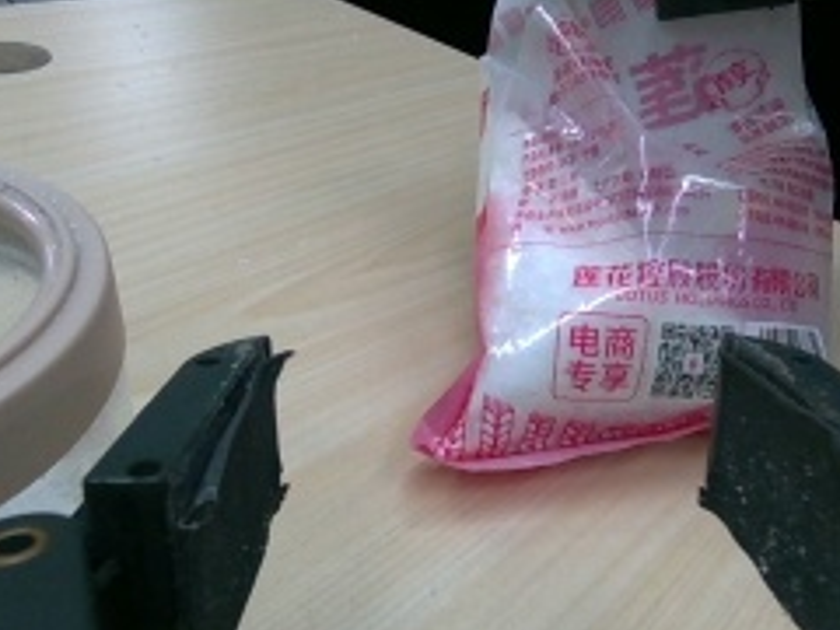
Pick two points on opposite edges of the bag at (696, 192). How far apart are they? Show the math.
True size ~ 11.3 cm
Edge pixels: (477, 192), (831, 192)
Apparent size = 831 - 477 = 354 px
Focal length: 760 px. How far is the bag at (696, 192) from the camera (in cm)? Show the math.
Distance from the camera = focal length * true size / apparent size = 760 * 11.3 / 354 = 24.3 cm
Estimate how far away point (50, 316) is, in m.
0.102
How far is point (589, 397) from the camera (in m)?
0.212
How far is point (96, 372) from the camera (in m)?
0.109
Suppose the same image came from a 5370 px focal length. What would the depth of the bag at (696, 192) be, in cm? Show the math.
Distance from the camera = focal length * true size / apparent size = 5370 * 11.3 / 354 = 171.4 cm
